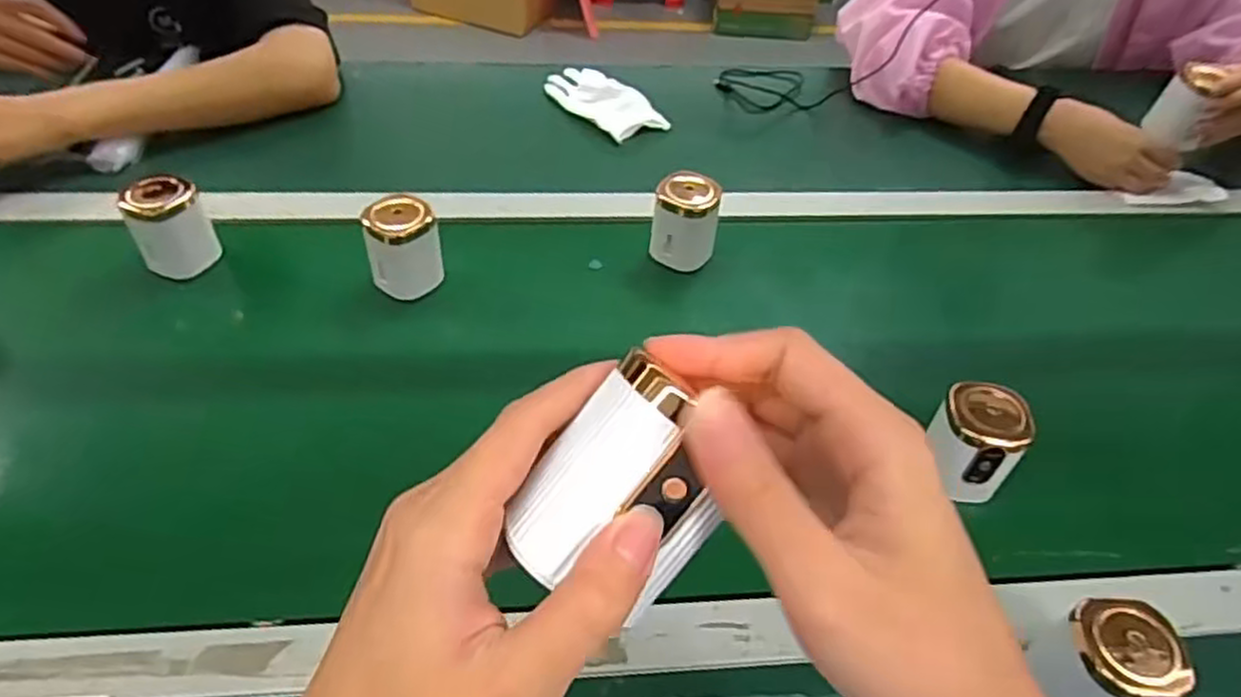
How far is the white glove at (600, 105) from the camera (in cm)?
90.8
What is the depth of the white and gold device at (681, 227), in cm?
70.3
